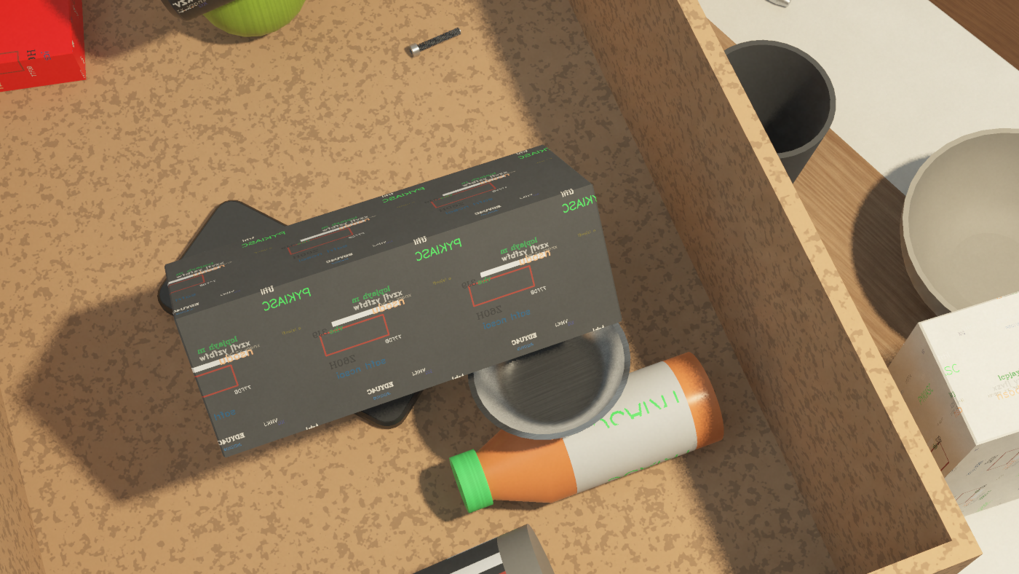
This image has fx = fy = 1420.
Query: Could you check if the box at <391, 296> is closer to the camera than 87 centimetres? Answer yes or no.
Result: Yes.
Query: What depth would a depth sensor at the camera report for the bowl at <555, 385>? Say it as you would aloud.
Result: Seventy-two centimetres.
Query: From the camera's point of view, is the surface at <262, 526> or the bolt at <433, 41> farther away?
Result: The bolt at <433, 41>.
